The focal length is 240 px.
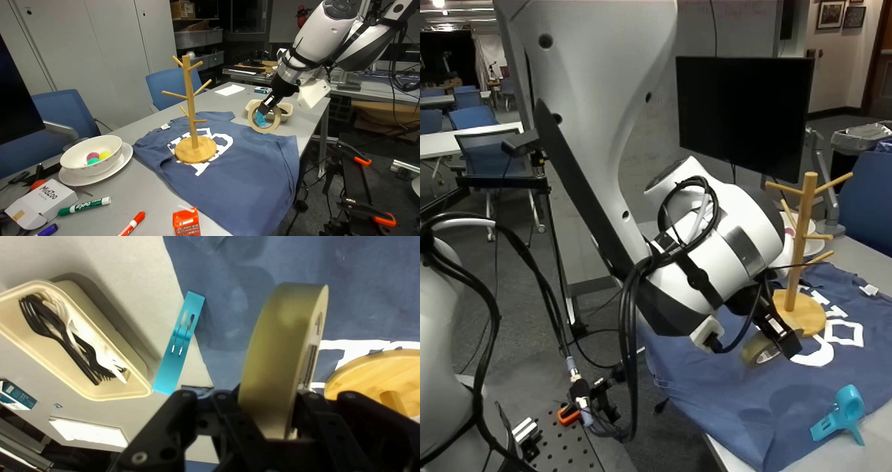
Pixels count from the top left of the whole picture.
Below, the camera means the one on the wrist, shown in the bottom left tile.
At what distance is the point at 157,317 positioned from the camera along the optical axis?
33.2cm

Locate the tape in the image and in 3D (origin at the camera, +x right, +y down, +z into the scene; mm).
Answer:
(283, 344), at (35, -5, 117)

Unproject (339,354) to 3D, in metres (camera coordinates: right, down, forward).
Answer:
(0.170, 0.000, 0.321)

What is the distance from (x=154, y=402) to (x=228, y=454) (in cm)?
44.4

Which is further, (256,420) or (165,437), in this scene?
(256,420)

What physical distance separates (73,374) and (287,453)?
1.373 ft

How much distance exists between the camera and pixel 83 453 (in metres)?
1.999

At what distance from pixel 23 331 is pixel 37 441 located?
84.6 cm

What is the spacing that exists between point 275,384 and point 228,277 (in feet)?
0.591

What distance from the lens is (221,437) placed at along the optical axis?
0.346 ft

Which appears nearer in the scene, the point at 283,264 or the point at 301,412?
the point at 301,412

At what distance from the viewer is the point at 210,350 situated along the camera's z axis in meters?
0.358

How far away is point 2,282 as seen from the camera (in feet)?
1.080

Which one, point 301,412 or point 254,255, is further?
point 254,255

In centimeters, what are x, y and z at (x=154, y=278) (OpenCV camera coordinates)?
(-6.7, -9.1, 28.8)

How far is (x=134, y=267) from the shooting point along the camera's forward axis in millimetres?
282

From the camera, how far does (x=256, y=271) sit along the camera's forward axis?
0.842 feet

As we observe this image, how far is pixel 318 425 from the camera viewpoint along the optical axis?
9.8 cm
